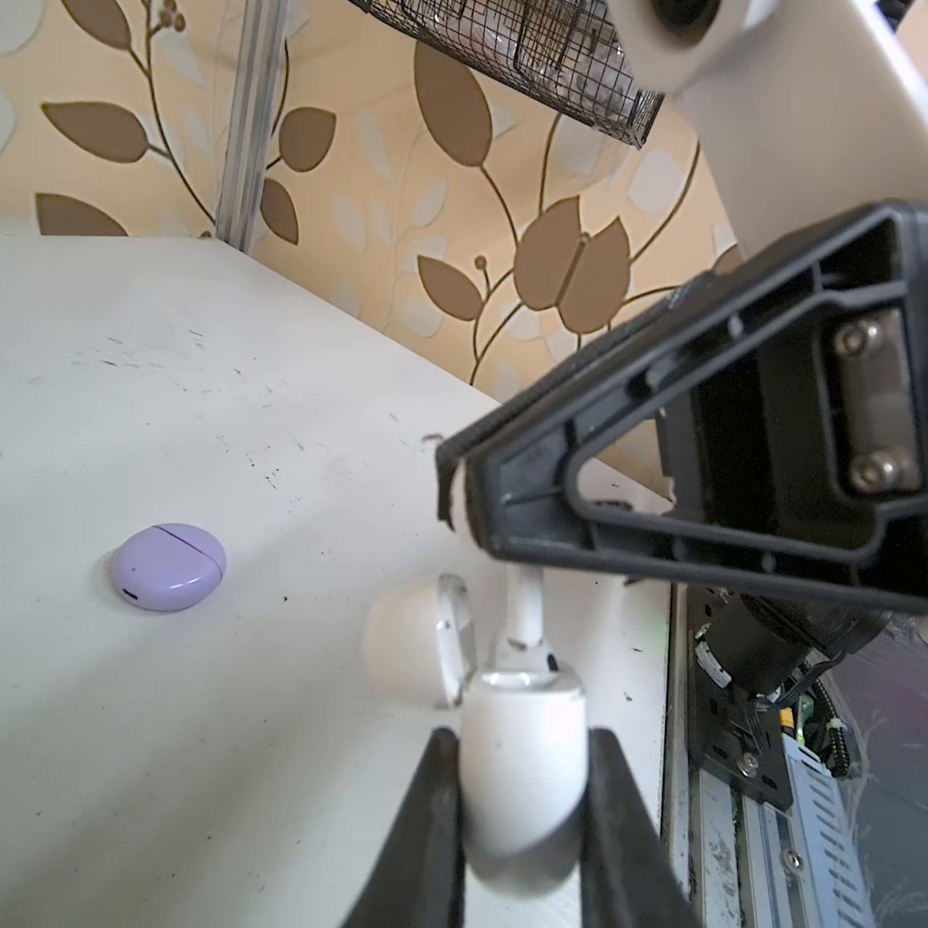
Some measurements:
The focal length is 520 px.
Should a claim that the lid takes up more space than the lilac charging case at (168, 567) be corrected?
1. yes
2. no
1. yes
If you moved each item into the custom-cut foam slot meant for the other, which would drop in easily, the lid or the lilac charging case at (168, 567)?
1. the lid
2. the lilac charging case
1. the lid
